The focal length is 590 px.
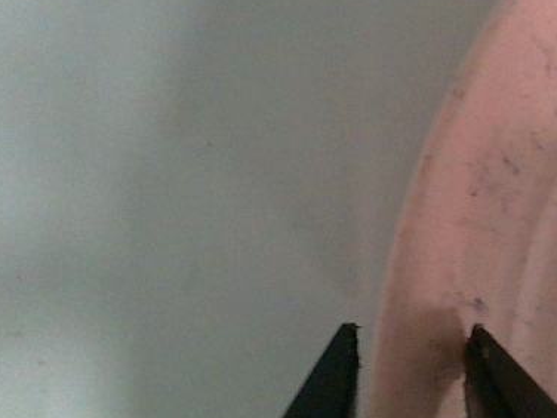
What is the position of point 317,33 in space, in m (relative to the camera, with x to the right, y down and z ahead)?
(0.007, -0.029, 0.098)

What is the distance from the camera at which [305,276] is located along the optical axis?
0.10m

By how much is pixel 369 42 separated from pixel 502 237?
41mm

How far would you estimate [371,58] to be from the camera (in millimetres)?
98

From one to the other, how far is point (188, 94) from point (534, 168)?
6.0 centimetres

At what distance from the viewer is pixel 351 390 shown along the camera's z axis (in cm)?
7.9

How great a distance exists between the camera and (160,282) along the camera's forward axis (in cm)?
10.2

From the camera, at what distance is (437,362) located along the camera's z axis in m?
0.10

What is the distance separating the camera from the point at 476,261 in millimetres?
98

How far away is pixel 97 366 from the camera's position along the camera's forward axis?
0.336 feet

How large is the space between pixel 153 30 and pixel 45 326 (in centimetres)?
5.2

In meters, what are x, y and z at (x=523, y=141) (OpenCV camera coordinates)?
(0.042, -0.012, 0.098)

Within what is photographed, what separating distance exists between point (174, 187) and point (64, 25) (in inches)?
1.25

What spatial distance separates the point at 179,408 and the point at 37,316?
28mm

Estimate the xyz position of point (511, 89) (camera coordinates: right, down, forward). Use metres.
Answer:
(0.039, -0.020, 0.096)

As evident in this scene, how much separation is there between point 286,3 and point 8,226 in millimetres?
59

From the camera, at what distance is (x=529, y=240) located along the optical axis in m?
0.10

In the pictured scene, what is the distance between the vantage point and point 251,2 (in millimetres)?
99
